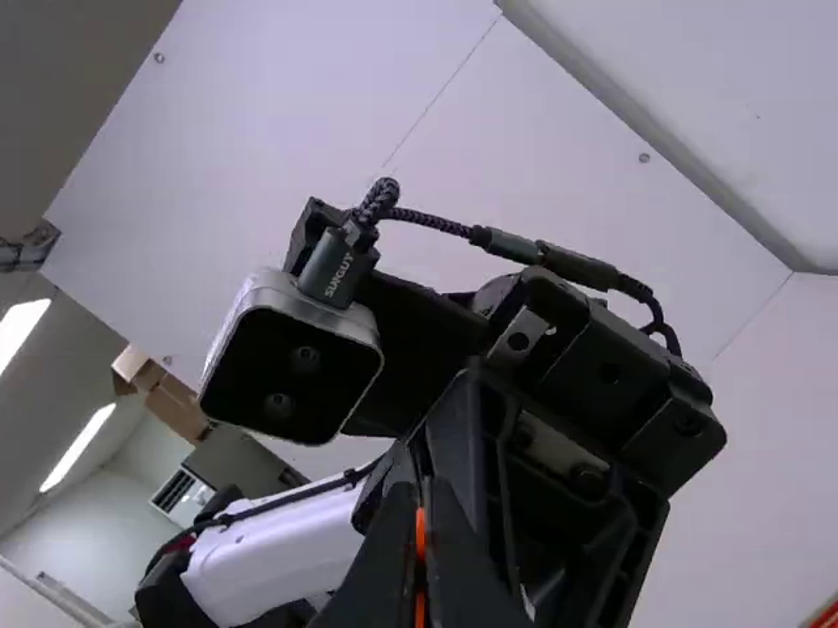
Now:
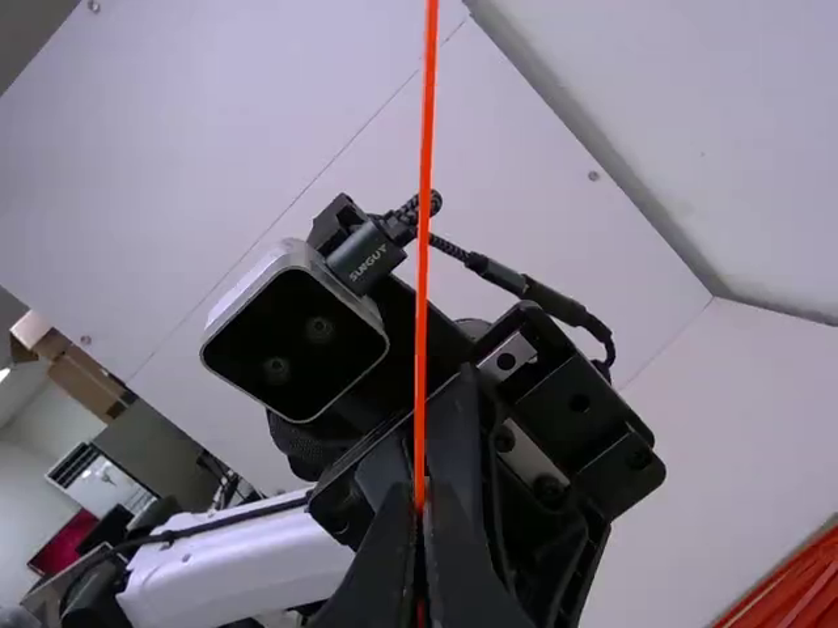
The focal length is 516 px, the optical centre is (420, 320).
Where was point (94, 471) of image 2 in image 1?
[192, 496]
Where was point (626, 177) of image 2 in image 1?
[680, 155]
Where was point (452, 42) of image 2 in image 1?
[486, 40]
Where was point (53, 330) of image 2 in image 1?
[149, 362]
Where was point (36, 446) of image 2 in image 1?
[140, 475]
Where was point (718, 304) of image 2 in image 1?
[799, 279]
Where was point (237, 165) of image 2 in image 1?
[290, 184]
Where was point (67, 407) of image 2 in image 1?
[164, 435]
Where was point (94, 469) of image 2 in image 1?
[192, 493]
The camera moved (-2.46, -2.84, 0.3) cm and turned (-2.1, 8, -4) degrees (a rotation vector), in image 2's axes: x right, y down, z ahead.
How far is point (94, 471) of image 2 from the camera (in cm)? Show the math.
Match in image 1: (192, 496)
Lens distortion: small
Corrected for the turn = (192, 496) rotated by (2.1, -8, 4) degrees = (91, 468)
Parallax in x = 91 - 94 = -3 px, too small to triangulate
Estimated depth ≈ 486.7 cm
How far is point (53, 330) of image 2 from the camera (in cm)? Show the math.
Match in image 1: (149, 362)
Lens distortion: small
Corrected for the turn = (149, 362) rotated by (2.1, -8, 4) degrees = (48, 323)
Parallax in y = 323 - 330 = -7 px, too small to triangulate
Estimated depth ≈ 249.9 cm
